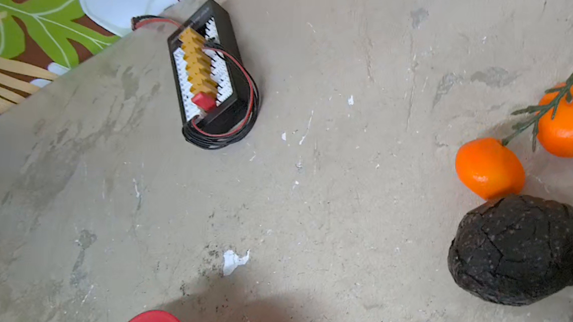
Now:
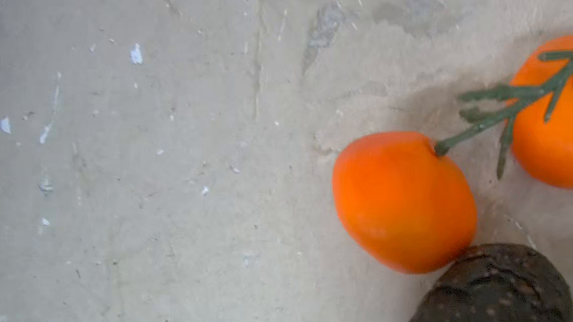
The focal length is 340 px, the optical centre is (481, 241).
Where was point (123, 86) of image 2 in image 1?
[343, 116]
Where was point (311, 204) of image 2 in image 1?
[431, 171]
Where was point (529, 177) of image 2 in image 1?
[547, 153]
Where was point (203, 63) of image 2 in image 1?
[383, 103]
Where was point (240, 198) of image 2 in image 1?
[394, 169]
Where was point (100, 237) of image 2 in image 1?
[322, 189]
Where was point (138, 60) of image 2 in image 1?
[351, 103]
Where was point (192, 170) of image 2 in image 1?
[372, 155]
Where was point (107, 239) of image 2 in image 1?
[326, 190]
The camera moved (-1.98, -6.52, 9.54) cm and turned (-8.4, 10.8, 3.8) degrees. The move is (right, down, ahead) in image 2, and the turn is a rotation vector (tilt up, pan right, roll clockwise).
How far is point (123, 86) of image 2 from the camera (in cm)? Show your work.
In image 1: (343, 116)
Lens distortion: small, but non-square pixels can throw off triangulation
Depth ≈ 14.6 cm
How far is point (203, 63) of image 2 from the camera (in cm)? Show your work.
In image 1: (383, 103)
Lens distortion: small, but non-square pixels can throw off triangulation
Depth ≈ 14.1 cm
